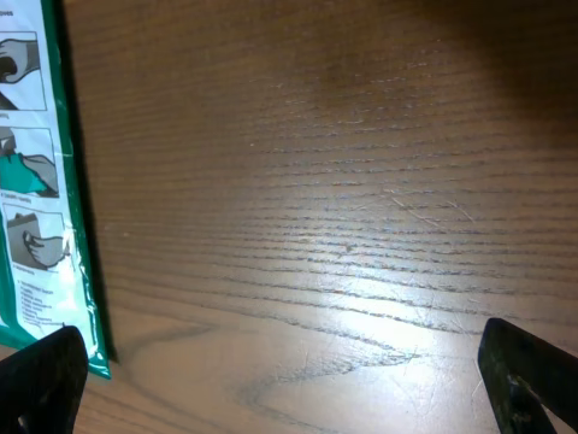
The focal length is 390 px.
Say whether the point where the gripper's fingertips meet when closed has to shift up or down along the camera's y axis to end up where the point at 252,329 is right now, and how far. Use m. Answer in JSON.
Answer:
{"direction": "down", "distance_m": 0.027}

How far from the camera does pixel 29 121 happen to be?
206mm

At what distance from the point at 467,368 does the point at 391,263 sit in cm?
5.9

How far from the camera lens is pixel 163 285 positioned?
8.89 inches

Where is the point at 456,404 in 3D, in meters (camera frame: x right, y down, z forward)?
(0.079, 0.088, 0.186)

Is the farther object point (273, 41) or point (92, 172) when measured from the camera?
point (92, 172)

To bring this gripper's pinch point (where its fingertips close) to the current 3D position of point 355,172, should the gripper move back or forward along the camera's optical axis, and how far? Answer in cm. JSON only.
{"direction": "forward", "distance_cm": 7.4}

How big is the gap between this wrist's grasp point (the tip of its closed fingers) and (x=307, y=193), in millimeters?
96

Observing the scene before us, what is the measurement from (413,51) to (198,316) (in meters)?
0.17

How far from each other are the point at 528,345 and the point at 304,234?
0.11 meters

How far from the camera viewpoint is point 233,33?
16.8 cm

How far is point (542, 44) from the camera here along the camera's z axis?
134 mm

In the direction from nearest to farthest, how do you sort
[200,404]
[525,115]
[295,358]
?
[525,115] < [295,358] < [200,404]

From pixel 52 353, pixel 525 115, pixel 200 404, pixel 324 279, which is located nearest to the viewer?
pixel 52 353

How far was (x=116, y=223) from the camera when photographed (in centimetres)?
22.4

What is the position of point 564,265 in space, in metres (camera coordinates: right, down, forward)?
(0.105, 0.019, 0.153)

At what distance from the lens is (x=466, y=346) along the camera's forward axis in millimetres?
176

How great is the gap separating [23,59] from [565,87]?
0.798ft

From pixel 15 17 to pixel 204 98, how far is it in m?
0.11

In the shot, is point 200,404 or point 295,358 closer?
point 295,358

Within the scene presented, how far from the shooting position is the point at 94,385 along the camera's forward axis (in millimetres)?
279

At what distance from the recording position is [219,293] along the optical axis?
0.21 meters

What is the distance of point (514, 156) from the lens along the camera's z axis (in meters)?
0.15

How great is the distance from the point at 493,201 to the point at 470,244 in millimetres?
19

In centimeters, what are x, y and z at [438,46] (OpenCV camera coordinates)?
(5.5, -6.3, 14.4)

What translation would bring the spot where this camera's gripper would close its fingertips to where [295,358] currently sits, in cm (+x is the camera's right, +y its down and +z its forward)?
(0.7, 4.1, 11.5)

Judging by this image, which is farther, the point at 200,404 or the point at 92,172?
the point at 200,404
